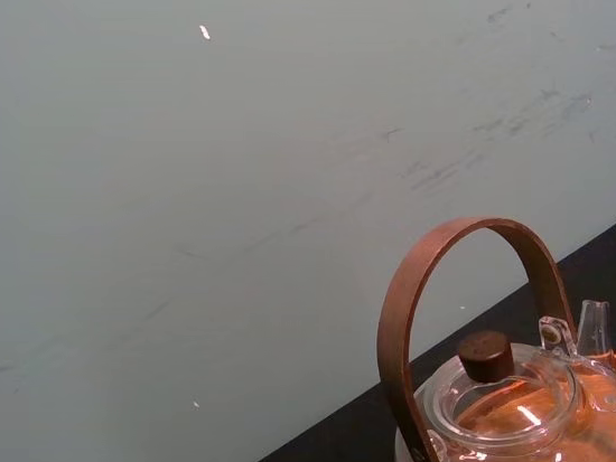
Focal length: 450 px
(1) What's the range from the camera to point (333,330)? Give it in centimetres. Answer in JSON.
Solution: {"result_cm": 43.0}
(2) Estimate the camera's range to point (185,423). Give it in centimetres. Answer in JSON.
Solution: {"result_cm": 41.4}
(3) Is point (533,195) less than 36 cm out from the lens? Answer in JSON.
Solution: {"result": false}
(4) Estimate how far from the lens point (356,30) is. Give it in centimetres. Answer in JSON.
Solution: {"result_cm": 38.9}
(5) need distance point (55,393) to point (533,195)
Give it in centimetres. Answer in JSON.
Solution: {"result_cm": 49.5}
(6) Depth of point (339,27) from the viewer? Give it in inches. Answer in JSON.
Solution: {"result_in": 15.1}
